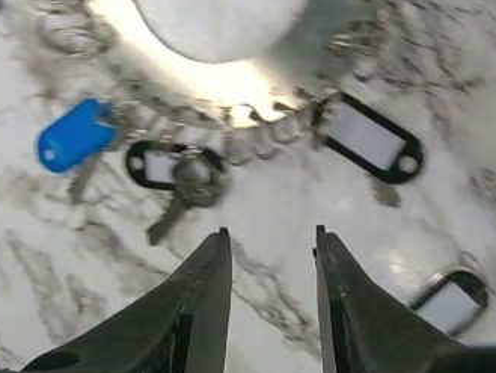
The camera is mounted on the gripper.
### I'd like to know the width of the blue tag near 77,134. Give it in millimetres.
23 millimetres, roughly.

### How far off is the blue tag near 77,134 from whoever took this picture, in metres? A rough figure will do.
Its depth is about 0.27 metres.

